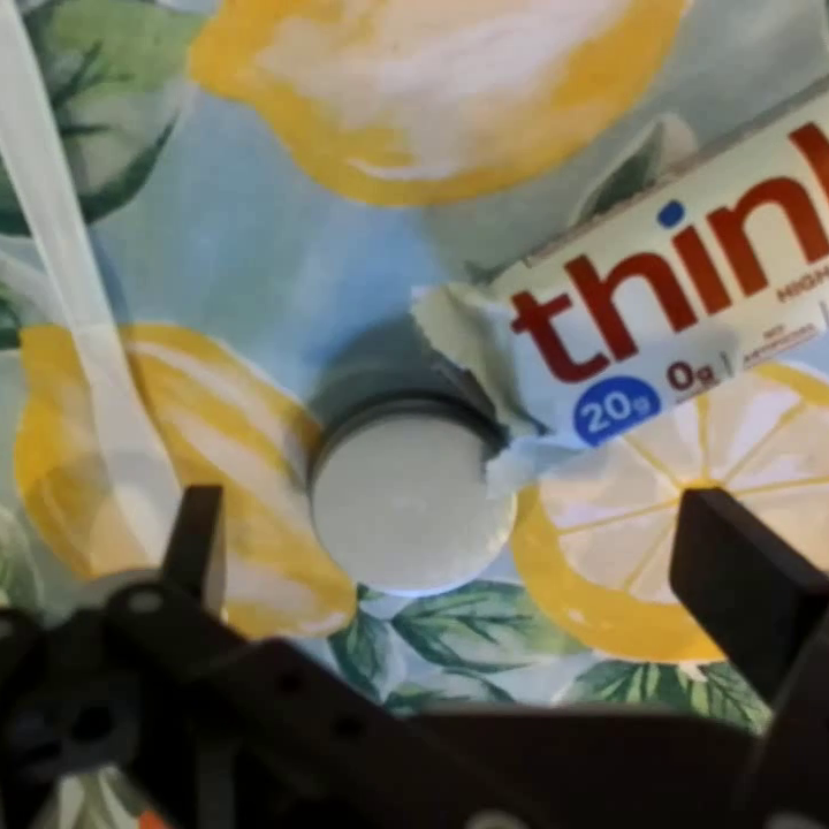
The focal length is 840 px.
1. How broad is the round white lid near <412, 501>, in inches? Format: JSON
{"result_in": 1.5}
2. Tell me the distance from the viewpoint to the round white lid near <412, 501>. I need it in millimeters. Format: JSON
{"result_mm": 176}
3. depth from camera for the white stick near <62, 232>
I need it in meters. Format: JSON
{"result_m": 0.167}
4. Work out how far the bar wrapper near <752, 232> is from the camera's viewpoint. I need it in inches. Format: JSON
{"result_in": 5.4}
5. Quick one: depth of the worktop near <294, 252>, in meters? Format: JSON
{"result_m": 0.165}
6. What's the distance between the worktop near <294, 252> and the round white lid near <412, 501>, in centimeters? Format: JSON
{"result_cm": 5.7}
